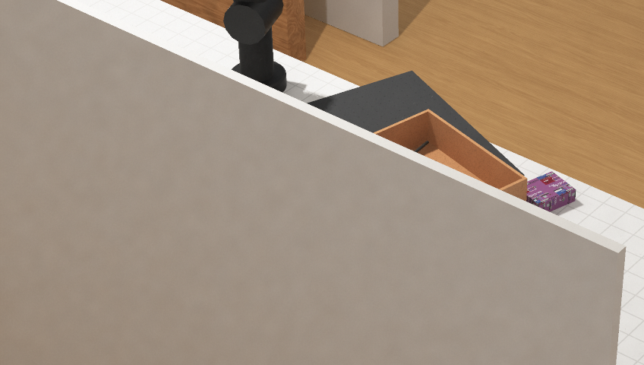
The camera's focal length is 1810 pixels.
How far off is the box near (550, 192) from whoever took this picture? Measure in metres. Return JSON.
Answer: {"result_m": 3.43}
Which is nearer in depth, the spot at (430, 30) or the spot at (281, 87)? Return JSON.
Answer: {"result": "spot at (281, 87)"}
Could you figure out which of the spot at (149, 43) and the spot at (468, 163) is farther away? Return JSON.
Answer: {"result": "spot at (468, 163)"}
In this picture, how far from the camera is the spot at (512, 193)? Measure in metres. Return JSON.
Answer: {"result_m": 3.39}
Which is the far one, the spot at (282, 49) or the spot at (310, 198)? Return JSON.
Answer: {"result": "spot at (282, 49)"}
